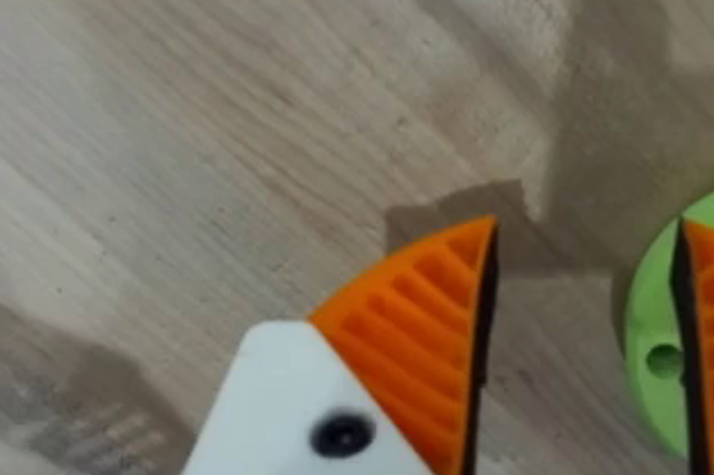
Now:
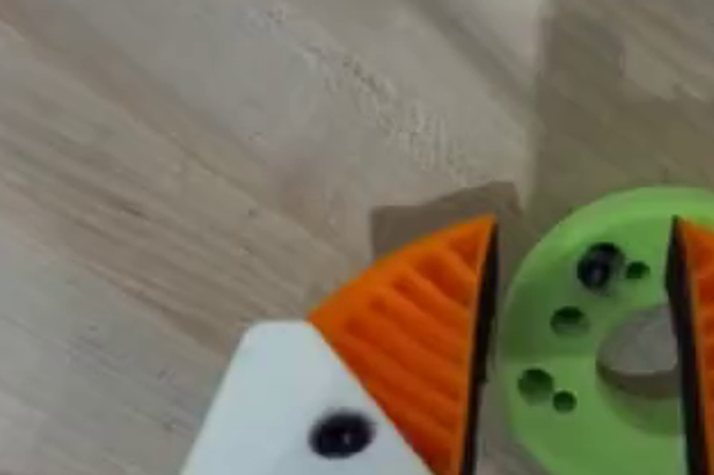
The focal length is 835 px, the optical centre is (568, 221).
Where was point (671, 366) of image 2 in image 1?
out of view
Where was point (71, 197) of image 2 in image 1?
[227, 75]
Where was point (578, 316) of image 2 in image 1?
hidden
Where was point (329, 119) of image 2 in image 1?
[499, 39]
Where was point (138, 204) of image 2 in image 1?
[292, 93]
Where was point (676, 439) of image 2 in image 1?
out of view
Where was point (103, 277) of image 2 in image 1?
[242, 161]
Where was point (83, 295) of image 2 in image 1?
[217, 176]
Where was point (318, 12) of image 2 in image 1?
out of view
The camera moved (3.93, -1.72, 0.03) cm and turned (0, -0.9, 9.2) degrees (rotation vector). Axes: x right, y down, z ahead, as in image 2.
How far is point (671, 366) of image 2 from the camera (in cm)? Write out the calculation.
Match in image 1: out of view, so can't triangulate
Depth by eye ≈ 23.4 cm
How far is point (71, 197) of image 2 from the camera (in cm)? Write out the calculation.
Match in image 1: (227, 75)
Lens distortion: small
Corrected for the turn = (227, 75) rotated by (0, 0.9, -9.2) degrees = (223, 131)
Shift in x = 223 − 71 = 152 px
Pixels from centre = 223 − 568 = -345 px
Depth = (focal length × move right − pixels from centre × move ahead) / shift = (835 × 3.93 − (-345) × 0.03) / 152 = (3281.55 − (-10.35)) / 152 = 3291.9 / 152 = 21.7 cm
